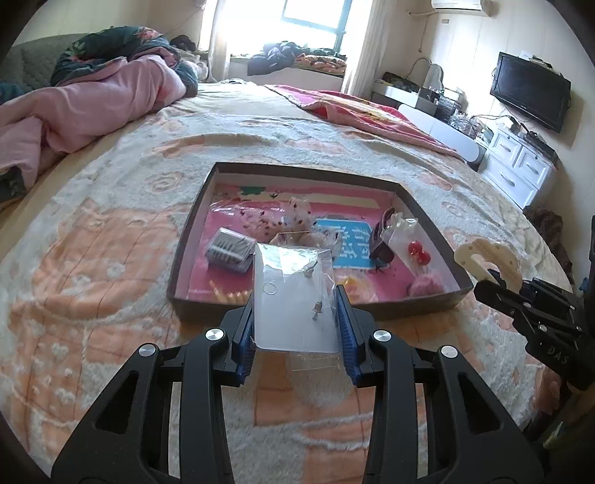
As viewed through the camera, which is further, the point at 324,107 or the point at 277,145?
the point at 324,107

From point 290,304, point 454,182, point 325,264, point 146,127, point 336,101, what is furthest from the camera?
point 336,101

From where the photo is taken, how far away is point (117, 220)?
23.3 centimetres

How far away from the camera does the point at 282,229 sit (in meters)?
0.228

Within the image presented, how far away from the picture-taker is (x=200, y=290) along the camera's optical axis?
0.187 m

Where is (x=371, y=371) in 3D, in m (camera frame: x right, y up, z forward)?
(0.024, -0.044, 0.063)

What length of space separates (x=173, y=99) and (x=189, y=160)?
59.0 centimetres

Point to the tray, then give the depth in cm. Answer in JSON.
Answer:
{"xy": [193, 231], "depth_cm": 21.2}

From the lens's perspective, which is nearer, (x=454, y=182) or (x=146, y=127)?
(x=146, y=127)

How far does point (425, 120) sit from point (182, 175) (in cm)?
219.5

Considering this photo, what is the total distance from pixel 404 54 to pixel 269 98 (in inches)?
100.99

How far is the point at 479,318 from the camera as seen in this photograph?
20.6 cm

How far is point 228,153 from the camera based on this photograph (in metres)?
0.412

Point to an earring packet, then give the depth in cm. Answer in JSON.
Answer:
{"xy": [293, 298], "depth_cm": 10.3}

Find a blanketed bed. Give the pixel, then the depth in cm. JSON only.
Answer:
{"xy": [111, 260], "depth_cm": 18.8}

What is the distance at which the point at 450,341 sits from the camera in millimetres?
180

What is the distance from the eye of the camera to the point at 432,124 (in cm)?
163.4

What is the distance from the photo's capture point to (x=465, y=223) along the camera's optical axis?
1.252 ft

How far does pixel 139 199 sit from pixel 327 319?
0.312 meters

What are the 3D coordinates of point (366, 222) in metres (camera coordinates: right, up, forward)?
(0.096, 0.020, 0.309)

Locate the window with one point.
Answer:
[316, 18]
